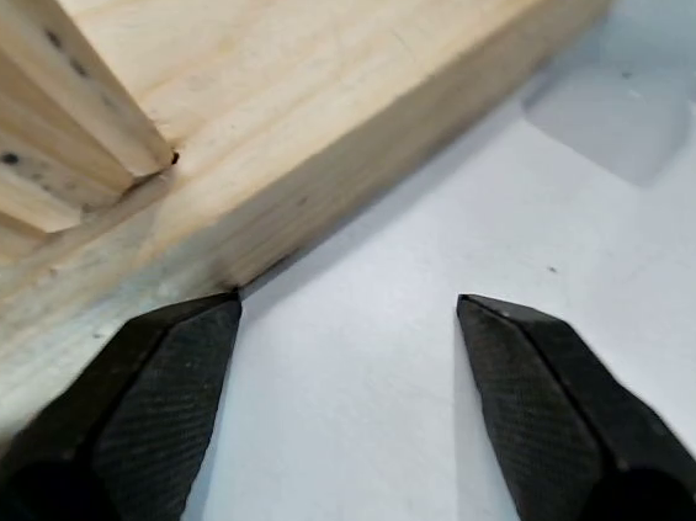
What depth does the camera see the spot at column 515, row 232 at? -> 112 millimetres
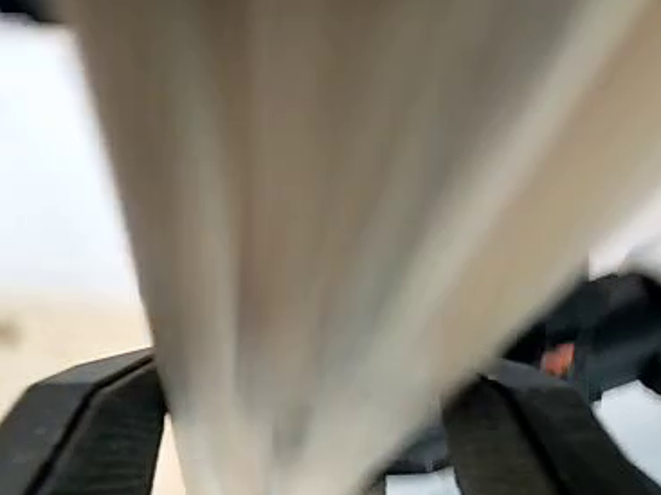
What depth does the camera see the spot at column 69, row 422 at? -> 60 millimetres
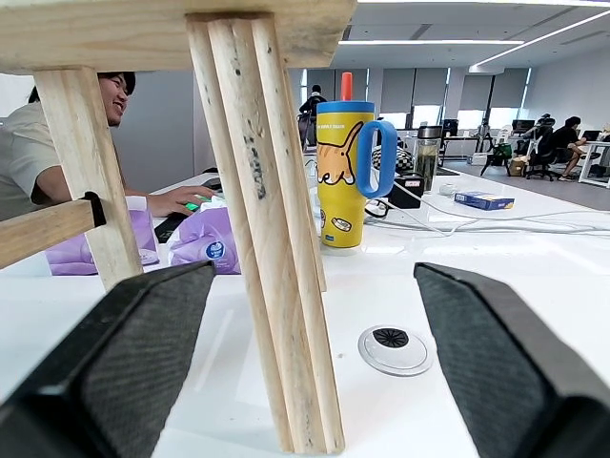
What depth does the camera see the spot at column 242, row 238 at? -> 131 millimetres
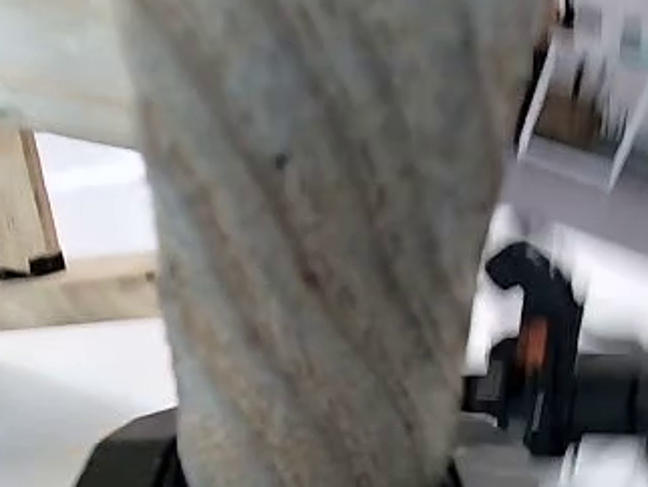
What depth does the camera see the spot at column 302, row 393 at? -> 58 millimetres
